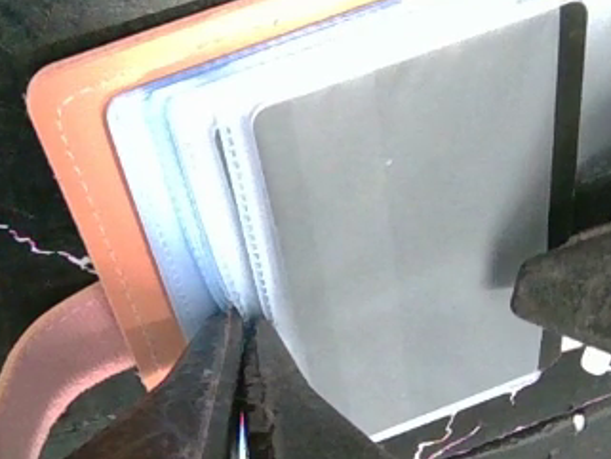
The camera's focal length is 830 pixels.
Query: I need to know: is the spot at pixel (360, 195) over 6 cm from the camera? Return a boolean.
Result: true
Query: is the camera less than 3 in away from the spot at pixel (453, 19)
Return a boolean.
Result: false
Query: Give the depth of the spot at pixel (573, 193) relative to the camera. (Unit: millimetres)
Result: 149 mm or so.
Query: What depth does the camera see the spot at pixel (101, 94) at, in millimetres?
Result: 115 mm.
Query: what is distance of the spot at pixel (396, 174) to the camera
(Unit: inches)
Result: Its depth is about 5.2 in.
